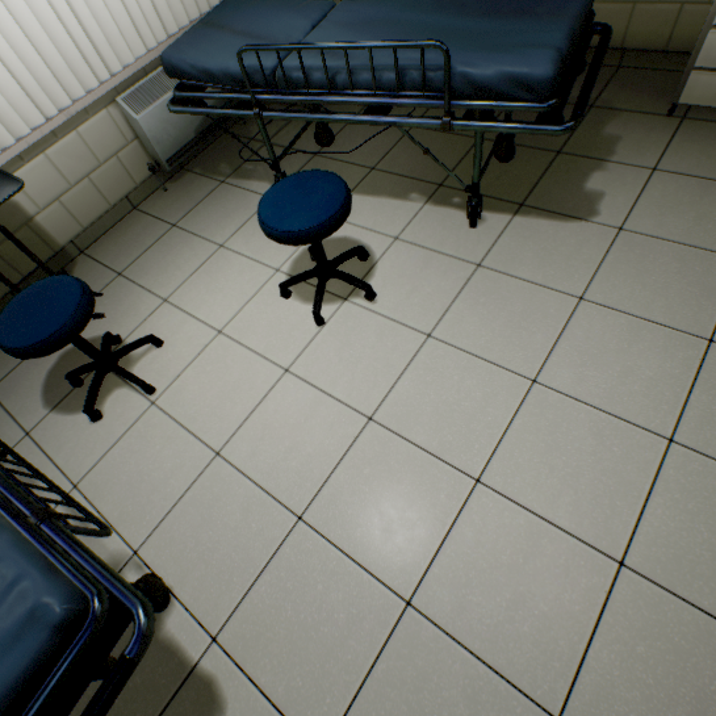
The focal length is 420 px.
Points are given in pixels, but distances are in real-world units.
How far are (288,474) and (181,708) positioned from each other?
2.75ft

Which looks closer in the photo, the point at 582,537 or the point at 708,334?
the point at 582,537

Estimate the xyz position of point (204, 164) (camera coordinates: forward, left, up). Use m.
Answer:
(3.24, 1.21, 1.50)

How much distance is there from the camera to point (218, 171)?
3.15 m

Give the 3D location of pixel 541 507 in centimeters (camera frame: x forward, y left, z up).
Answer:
(154, -66, -54)

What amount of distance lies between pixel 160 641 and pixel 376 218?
2295 millimetres

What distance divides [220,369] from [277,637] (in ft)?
4.00

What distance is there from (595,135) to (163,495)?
307 cm

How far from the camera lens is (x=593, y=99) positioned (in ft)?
9.12

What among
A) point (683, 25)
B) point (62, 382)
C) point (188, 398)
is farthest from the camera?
point (683, 25)

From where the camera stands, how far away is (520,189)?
245 cm

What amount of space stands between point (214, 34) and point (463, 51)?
1369mm

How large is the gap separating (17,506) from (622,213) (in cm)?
280

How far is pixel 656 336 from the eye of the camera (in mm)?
1821

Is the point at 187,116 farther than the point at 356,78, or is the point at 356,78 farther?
the point at 187,116

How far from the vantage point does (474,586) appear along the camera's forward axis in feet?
4.72

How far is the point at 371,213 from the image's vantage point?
2570 mm

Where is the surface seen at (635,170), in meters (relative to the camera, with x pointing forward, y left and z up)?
(2.37, -1.50, 1.02)

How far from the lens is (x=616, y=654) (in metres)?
1.29

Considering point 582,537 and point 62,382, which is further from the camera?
point 62,382

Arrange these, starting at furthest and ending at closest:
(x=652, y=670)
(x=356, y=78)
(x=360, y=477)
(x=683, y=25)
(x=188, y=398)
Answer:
(x=683, y=25)
(x=188, y=398)
(x=356, y=78)
(x=360, y=477)
(x=652, y=670)

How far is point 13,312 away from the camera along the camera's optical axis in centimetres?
176

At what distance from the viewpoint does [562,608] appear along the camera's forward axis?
137 cm
